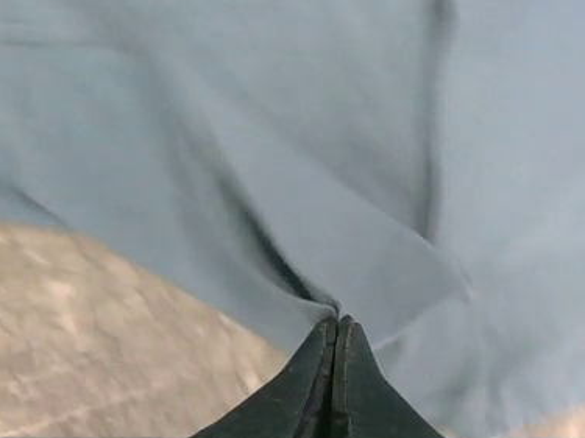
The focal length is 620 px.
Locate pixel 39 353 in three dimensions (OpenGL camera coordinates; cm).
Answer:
(-9.9, -5.3, -25.0)

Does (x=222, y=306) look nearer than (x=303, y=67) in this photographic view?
No

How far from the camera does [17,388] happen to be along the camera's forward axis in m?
0.25

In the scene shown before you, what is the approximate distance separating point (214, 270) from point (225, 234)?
0.02 metres

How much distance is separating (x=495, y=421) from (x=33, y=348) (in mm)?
236

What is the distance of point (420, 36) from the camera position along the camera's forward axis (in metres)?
0.24

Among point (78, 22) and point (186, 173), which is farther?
point (186, 173)

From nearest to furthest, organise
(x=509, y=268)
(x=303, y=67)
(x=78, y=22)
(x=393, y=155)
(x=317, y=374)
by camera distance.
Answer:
(x=317, y=374) < (x=78, y=22) < (x=303, y=67) < (x=393, y=155) < (x=509, y=268)

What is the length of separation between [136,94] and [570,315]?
239 millimetres

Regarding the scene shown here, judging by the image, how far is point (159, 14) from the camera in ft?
0.70

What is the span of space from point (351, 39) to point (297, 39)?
0.02 meters

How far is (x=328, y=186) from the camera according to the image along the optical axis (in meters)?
0.25

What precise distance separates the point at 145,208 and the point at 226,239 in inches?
1.31

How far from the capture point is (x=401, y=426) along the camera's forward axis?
3.19 inches

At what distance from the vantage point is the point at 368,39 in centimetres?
23.3

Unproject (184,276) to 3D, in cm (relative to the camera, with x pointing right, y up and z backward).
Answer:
(-4.3, -2.3, -25.1)

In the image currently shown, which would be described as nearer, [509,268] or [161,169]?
[161,169]

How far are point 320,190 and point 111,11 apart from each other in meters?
0.10

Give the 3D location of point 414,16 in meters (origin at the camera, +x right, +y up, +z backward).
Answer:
(0.046, 0.077, -0.233)

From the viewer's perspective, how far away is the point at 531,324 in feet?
1.01

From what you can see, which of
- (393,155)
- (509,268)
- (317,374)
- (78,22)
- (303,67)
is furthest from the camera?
(509,268)

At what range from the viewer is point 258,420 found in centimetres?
8.5

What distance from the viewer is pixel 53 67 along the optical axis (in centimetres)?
21.3
